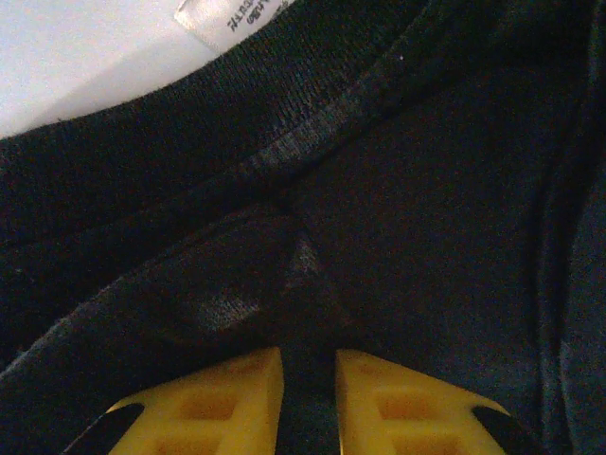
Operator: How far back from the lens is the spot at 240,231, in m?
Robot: 0.084m
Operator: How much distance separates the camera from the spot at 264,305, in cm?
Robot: 8.9cm
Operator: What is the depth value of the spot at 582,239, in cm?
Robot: 9.0cm
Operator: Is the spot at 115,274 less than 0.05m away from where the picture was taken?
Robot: no
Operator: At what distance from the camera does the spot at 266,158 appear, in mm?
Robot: 87mm
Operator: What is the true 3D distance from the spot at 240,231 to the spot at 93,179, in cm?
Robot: 3.6cm
